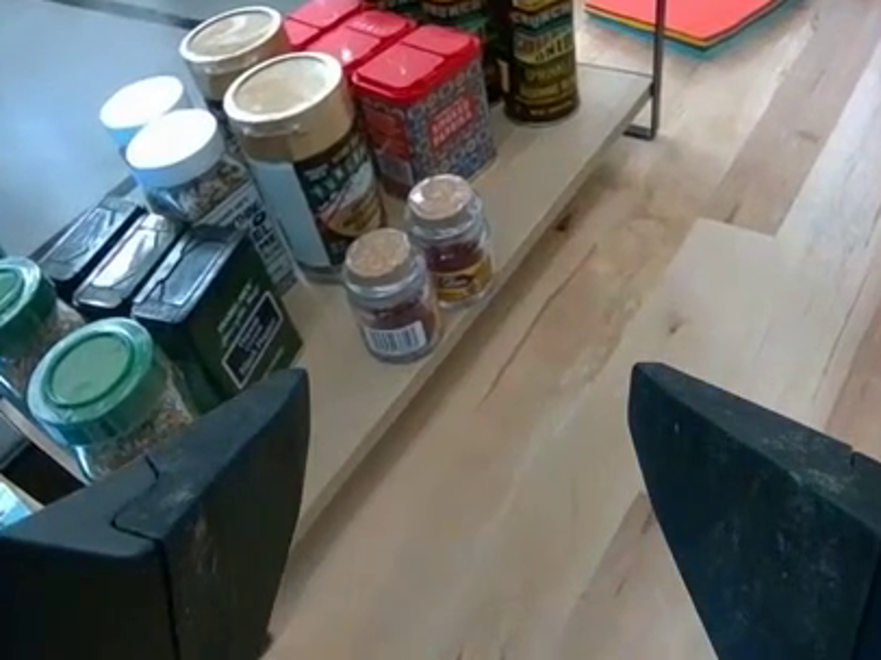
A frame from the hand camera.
Along where the gripper points, the separation between its tips and the tan-lidded jar at (289, 107) is 8.8 in.
The gripper is lined up with the tan-lidded jar at (289, 107) once it moves 2.3 in left and 0.7 in up.
